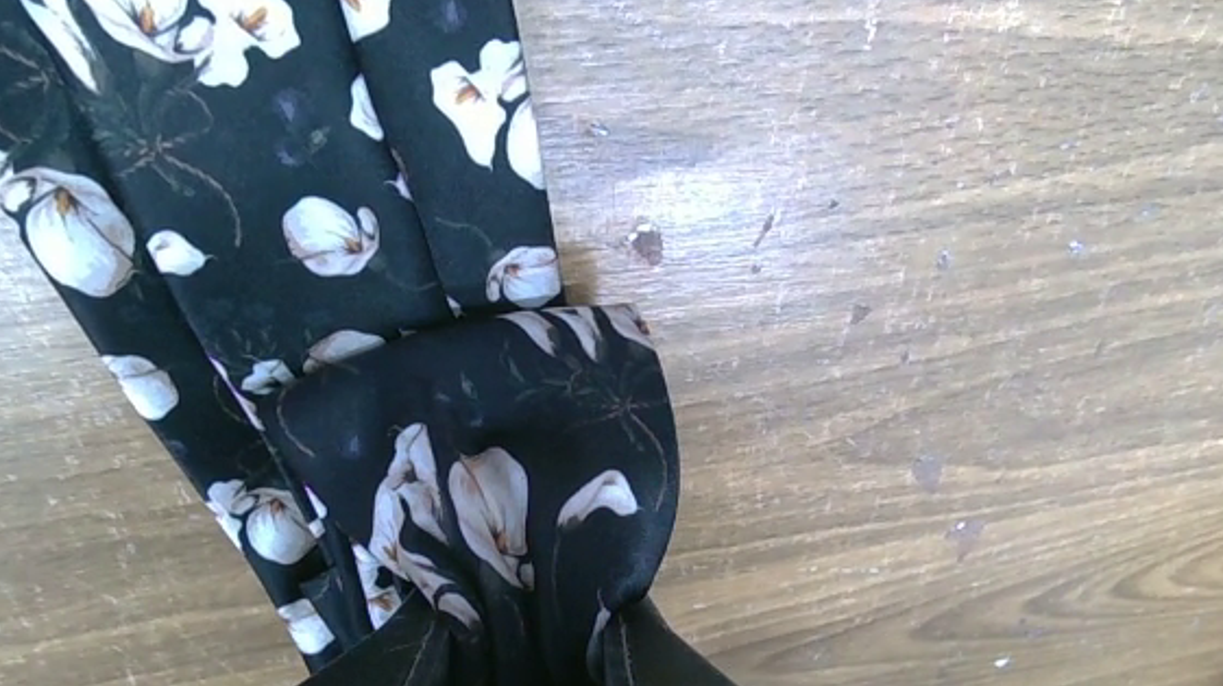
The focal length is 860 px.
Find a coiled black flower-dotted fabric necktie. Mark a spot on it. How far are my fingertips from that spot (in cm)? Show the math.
Where the fingertips would meet: at (540, 577), depth ≈ 14.9 cm
Coiled black flower-dotted fabric necktie: at (258, 149), depth ≈ 10.7 cm
Ahead = object depth − fingertip depth = 10.7 − 14.9 = -4.2 cm
Right of the fingertips ≈ -3.4 cm
Down from the fingertips ≈ -5.9 cm
Straight-line distance = √(ahead² + right² + down²) = √((-4.2)² + (-3.4)² + (-5.9)²) = 8.0 cm
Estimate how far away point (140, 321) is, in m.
0.116
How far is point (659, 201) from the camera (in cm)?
13.5
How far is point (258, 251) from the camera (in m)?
0.114
